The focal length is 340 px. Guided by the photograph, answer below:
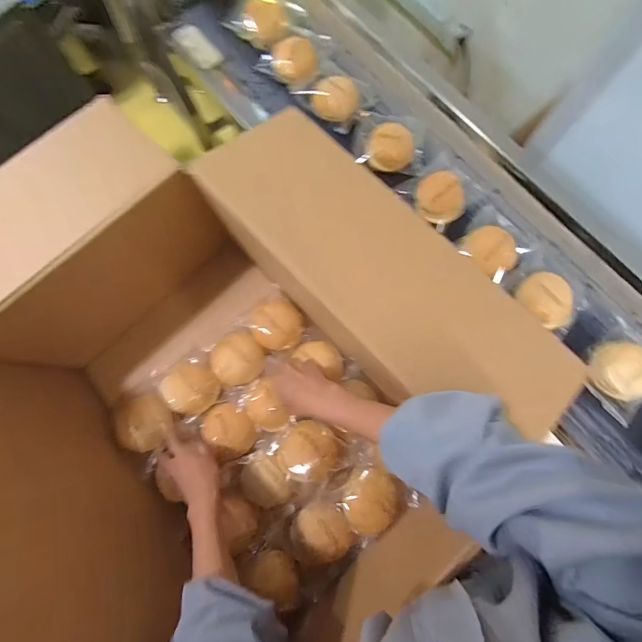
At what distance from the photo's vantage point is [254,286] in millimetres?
679

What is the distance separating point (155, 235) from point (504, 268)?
0.64m

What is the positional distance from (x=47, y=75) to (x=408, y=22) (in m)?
1.64

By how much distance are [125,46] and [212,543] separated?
6.147 ft

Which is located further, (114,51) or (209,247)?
(114,51)

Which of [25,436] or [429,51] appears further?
[429,51]

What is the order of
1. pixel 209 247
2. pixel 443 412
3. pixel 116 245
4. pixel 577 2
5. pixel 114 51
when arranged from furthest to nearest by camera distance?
pixel 114 51 → pixel 577 2 → pixel 209 247 → pixel 116 245 → pixel 443 412

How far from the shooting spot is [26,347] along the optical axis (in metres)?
0.52

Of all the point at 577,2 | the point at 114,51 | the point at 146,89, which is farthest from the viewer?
the point at 146,89

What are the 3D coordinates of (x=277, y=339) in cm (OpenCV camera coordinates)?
(-7.9, 3.4, 62.4)

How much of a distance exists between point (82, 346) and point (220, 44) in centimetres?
78.1

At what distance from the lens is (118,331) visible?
640mm

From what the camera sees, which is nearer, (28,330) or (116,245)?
(28,330)

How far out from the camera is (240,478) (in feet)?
1.92

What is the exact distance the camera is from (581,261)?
2.213 ft

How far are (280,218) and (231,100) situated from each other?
1.847 feet

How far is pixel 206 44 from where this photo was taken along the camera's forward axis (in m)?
0.83

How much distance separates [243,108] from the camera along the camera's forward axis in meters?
0.85

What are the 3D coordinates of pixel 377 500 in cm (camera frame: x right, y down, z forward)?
(8.9, 28.4, 53.9)

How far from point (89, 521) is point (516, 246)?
85.2 cm

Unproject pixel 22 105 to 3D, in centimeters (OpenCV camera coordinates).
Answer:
(-63.3, -45.6, 72.3)

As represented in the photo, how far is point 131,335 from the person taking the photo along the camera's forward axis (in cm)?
65.9

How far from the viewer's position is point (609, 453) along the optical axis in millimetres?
593
